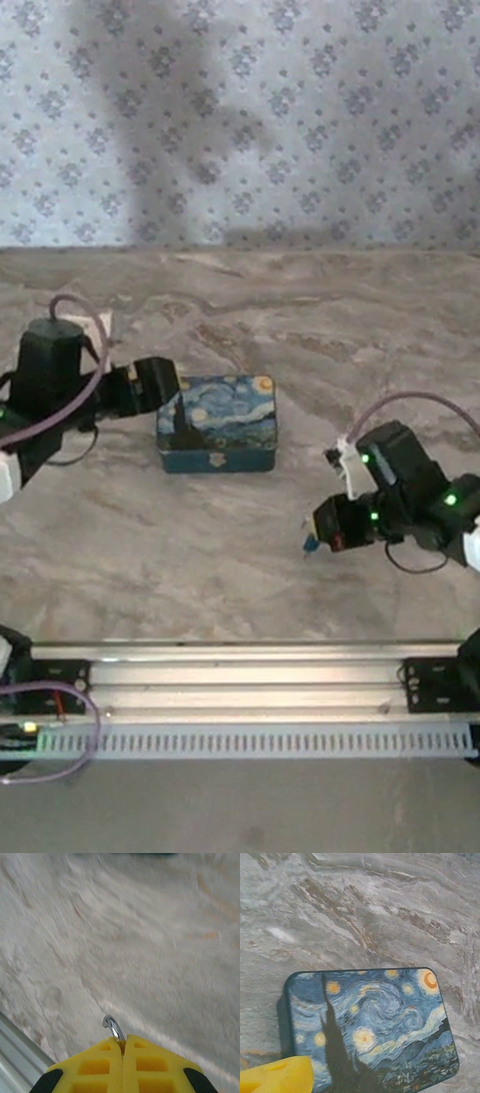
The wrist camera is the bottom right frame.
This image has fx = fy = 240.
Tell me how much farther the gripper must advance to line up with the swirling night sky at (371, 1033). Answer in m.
0.109 meters forward.
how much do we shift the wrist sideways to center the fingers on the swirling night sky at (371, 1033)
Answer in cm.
From here, 2.5 centimeters left.
